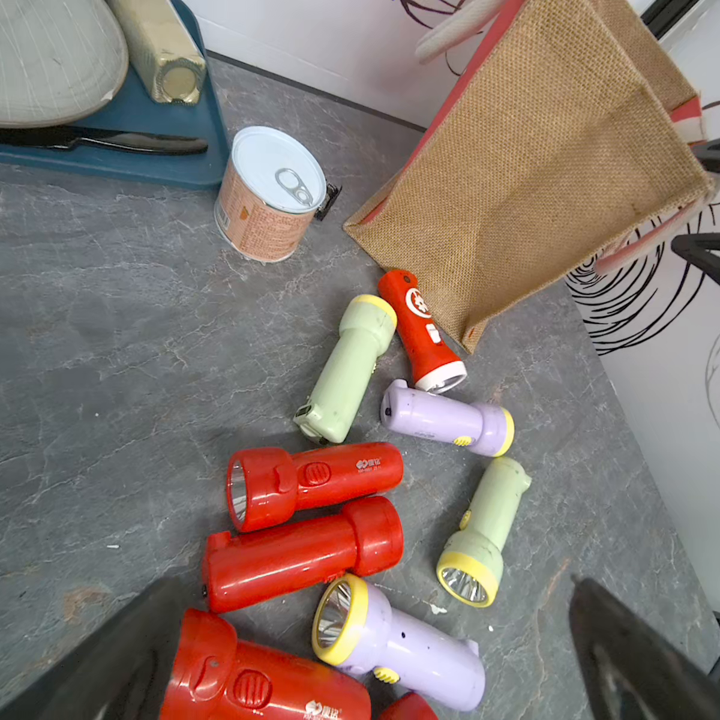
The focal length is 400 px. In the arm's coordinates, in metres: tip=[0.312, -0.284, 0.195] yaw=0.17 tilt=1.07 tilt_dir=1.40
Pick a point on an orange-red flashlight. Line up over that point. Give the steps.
Orange-red flashlight: pixel (422, 330)
Going straight down, the gripper lands at: (220, 596)
Error right in the image: about 0.141 m
Error up in the image: about 0.199 m
Image right, in the arm's axes = (cos(yaw), sin(yaw)) = (cos(0.17), sin(0.17)) = (0.986, 0.169)
Image up, in the arm's axes = (-sin(yaw), cos(yaw)) = (-0.169, 0.986)
Move = error right * image right + error up * image up = 0.141 * (0.986, 0.169) + 0.199 * (-0.169, 0.986) = (0.105, 0.220) m
Target = tip + move = (0.312, -0.284) + (0.105, 0.220) = (0.417, -0.064) m
Distance to move = sqrt(0.105^2 + 0.220^2) = 0.244 m
Lined up already (within 0.02 m)? 0.244 >= 0.02, so no
